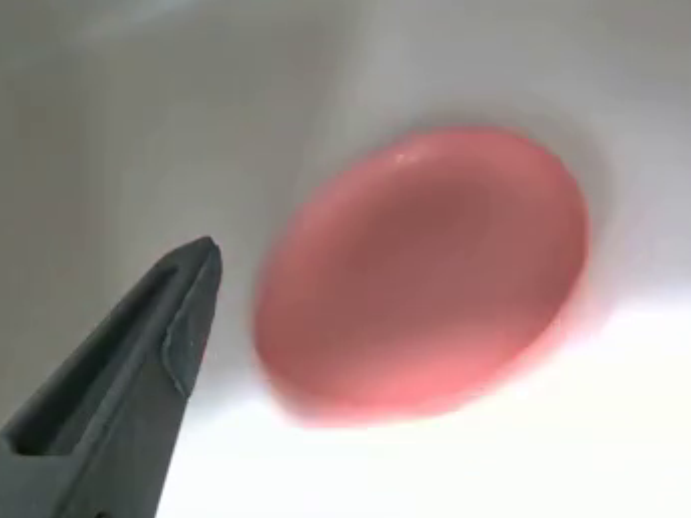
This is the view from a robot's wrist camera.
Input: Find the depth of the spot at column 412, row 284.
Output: About 11 in from the camera.
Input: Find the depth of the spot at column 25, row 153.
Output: About 23 in from the camera.
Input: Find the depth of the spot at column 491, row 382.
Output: About 10 in from the camera.
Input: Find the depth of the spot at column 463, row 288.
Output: About 11 in from the camera.
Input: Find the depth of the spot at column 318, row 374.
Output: About 12 in from the camera.
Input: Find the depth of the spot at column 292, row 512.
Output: About 11 in from the camera.
